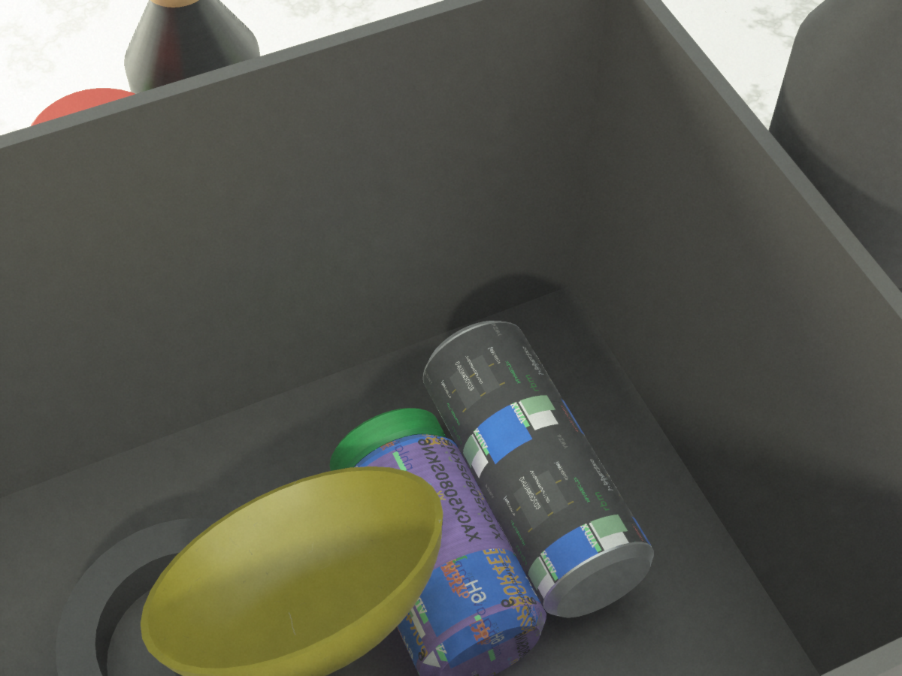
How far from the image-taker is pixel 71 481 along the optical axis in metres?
0.639

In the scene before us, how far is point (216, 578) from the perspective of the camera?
21.65 inches

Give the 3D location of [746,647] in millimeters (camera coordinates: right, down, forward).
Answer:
(133, 140, 592)

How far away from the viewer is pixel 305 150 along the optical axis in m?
0.540

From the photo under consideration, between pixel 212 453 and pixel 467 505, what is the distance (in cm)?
14.8

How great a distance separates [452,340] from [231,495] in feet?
0.439

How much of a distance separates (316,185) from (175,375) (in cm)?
12.5

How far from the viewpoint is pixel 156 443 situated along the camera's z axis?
0.652 meters

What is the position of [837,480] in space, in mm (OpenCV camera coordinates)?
(149, 55, 507)

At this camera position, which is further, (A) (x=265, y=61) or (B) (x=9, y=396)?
(B) (x=9, y=396)

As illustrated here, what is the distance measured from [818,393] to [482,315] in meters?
0.235

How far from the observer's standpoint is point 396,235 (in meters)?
0.609

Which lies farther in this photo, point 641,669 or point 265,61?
point 641,669

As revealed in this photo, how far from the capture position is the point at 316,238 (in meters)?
0.586

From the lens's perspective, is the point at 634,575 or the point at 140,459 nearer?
the point at 634,575

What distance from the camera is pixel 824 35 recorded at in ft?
1.534

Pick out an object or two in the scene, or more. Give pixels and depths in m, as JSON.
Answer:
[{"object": "can", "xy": [537, 470], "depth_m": 0.563}, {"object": "bowl", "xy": [298, 577], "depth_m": 0.555}]

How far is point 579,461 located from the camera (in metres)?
0.567
